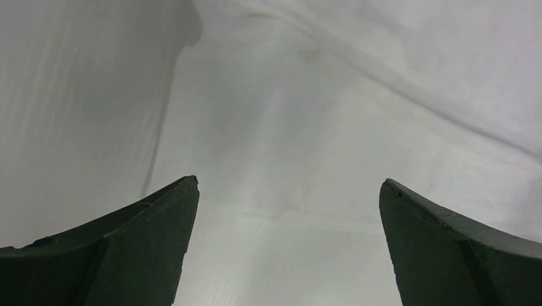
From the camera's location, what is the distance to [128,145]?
0.649ft

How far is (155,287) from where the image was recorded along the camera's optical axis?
0.107m

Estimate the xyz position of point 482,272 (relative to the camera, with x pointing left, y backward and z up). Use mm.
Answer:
(-47, -68, -27)

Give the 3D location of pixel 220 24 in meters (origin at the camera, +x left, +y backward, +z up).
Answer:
(0.031, -0.190, 0.078)

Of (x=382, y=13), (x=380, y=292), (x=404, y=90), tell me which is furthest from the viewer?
(x=380, y=292)

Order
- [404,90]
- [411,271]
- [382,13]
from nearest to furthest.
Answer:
[411,271], [382,13], [404,90]

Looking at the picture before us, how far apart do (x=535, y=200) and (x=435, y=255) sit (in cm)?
35.3

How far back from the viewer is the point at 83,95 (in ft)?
0.598

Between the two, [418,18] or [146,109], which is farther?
[418,18]

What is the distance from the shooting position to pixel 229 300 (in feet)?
0.849

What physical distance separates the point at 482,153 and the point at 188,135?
0.270 meters

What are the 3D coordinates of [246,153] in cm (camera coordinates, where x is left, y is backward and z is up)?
(1.7, -22.2, 0.0)

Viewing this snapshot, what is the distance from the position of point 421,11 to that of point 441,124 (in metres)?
0.097

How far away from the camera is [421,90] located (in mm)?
246

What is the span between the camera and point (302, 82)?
0.216 meters

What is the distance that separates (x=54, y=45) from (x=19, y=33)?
0.051 feet

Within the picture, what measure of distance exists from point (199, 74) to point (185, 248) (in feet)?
0.353

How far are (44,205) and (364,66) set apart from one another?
9.01 inches

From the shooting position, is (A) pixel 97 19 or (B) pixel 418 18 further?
(B) pixel 418 18

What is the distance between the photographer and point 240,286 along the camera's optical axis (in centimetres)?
25.8

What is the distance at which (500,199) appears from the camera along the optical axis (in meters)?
0.318

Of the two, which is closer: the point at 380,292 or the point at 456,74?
the point at 456,74

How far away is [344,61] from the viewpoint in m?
0.220
